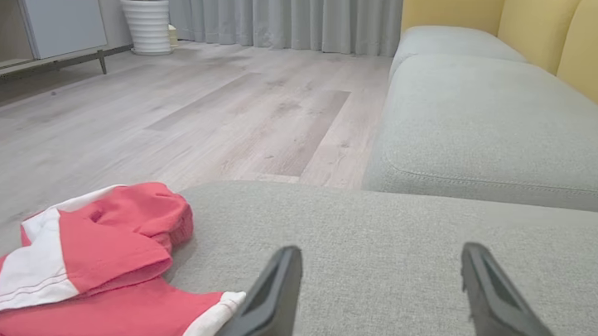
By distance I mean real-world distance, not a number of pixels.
- Distance (pixel (329, 165), pixel (28, 74)): 2.18 m
- pixel (28, 74) depth value: 2.75 m
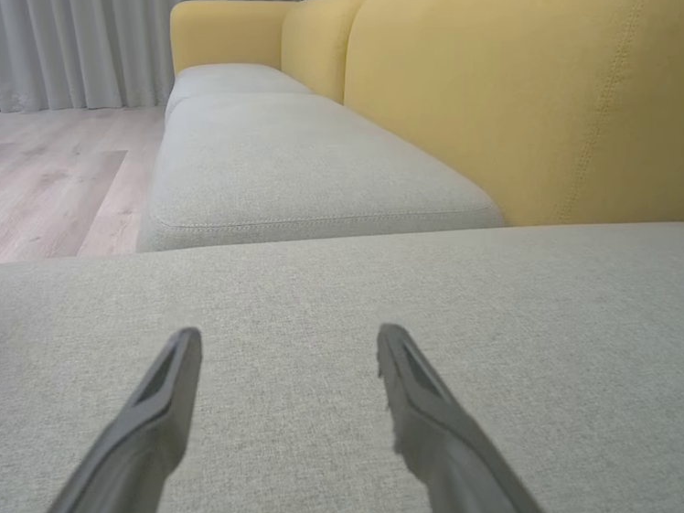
- Distance (pixel (200, 40), pixel (162, 289)): 2.66 m
- pixel (162, 289) depth value: 0.36 m
